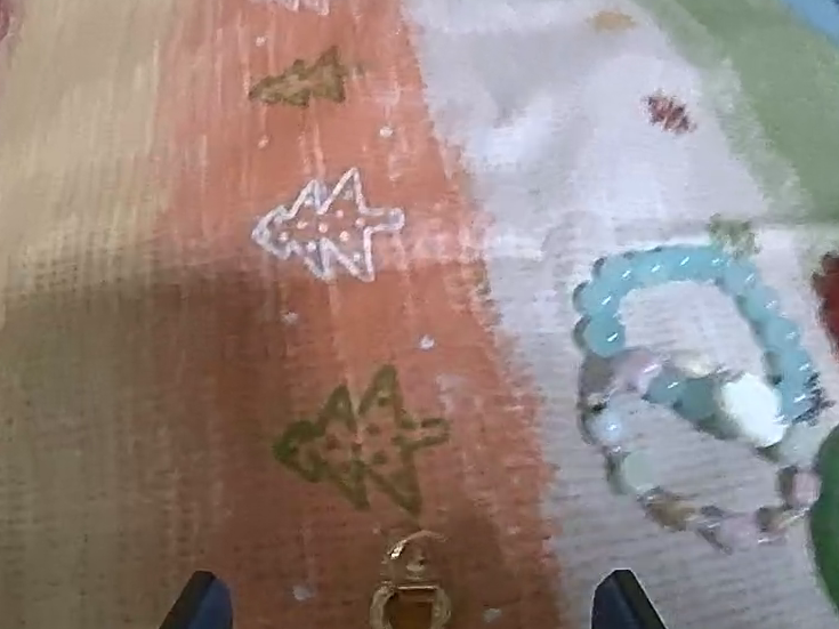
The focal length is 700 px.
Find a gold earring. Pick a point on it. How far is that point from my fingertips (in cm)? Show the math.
Where the fingertips would meet: pixel (408, 595), depth ≈ 13.1 cm
Gold earring: pixel (411, 602), depth ≈ 15.6 cm
Forward = object depth − fingertip depth = 15.6 − 13.1 = 2.5 cm
Right of the fingertips ≈ 0.1 cm
Down from the fingertips ≈ 0.8 cm
Total distance = √(forward² + right² + down²) = √(2.5² + 0.1² + 0.8²) = 2.6 cm
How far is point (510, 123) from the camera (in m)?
0.22
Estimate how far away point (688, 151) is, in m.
0.23
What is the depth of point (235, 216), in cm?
20.0
